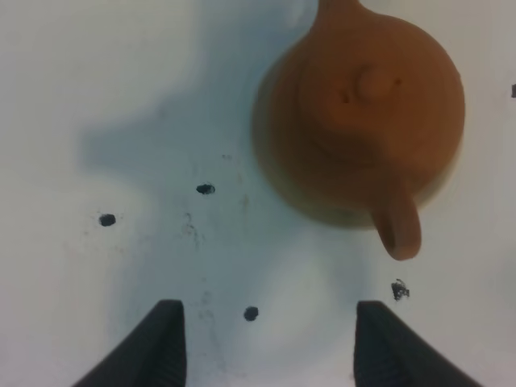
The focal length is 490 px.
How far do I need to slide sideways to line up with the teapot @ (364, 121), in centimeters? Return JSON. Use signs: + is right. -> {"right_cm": 3.8}
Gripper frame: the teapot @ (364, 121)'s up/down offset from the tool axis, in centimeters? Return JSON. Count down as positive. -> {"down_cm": -2.7}
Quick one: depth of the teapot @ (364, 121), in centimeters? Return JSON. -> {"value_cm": 19.6}
